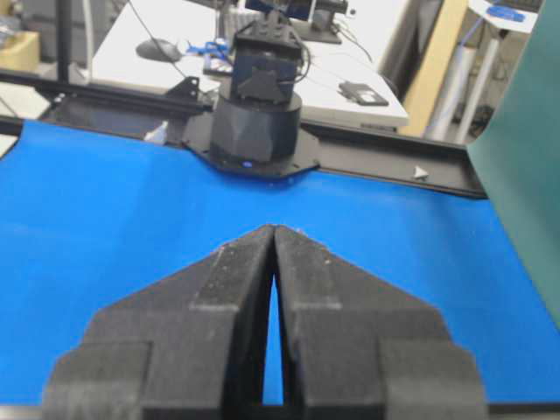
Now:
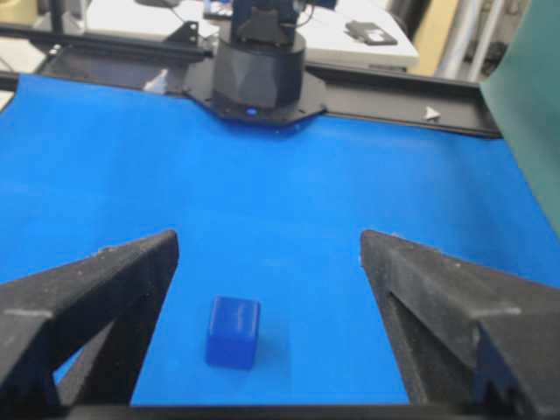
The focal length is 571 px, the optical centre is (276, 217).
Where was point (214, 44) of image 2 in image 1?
[214, 99]
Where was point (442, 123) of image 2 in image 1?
[430, 182]
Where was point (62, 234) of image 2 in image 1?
[59, 276]
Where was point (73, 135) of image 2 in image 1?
[74, 180]
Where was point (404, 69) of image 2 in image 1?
[394, 129]
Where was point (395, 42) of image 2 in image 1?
[387, 103]
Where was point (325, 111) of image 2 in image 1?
[319, 167]
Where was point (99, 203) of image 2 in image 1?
[96, 247]
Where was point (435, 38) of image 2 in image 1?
[424, 100]
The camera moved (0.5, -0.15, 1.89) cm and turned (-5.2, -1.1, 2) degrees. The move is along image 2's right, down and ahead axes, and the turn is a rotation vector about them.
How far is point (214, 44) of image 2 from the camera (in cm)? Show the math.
Same point in image 1: (214, 99)
Lens distortion: small
Corrected for the turn = (214, 99) rotated by (5.2, 1.1, -2) degrees = (219, 46)
Disparity in x = 219 − 214 = 5 px, too small to triangulate
Estimated depth ≈ 87.7 cm
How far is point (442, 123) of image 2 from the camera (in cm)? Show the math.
Same point in image 1: (430, 182)
Lens distortion: small
Corrected for the turn = (430, 182) rotated by (5.2, 1.1, -2) degrees = (441, 124)
Disparity in x = 441 − 442 = -1 px, too small to triangulate
Estimated depth ≈ 80.1 cm
